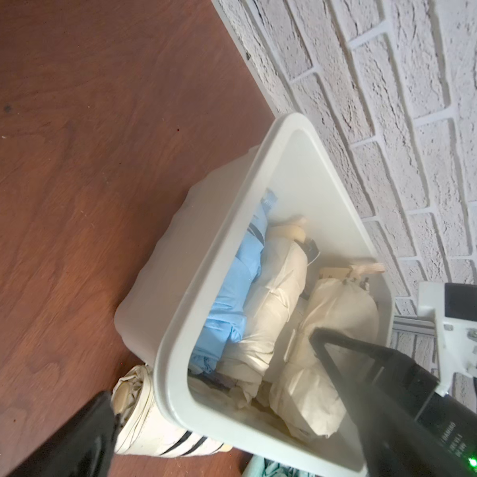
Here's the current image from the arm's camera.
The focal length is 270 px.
<question>In the hand cam, gripper up or down to aim squarely at the off-white storage box @ (307, 181)? Use a full sentence.</question>
<answer>In this camera frame, the fingers aim at the off-white storage box @ (307, 181) once they move up.</answer>
<question>How far is the off-white storage box @ (307, 181) from me, looking through this camera? No need to be exact. Use a full sentence.</question>
<answer>The distance between the lens and the off-white storage box @ (307, 181) is 10 in.</answer>
<question>To grab the off-white storage box @ (307, 181), do I steer left or right? Tell me briefly.</question>
<answer>The off-white storage box @ (307, 181) lies to the gripper's right.</answer>
